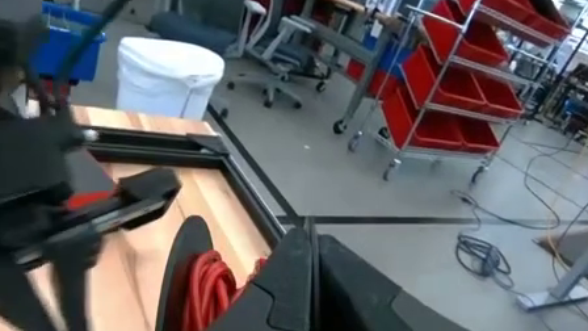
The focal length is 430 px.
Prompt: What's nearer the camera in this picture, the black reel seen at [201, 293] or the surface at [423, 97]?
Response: Going with the black reel seen at [201, 293].

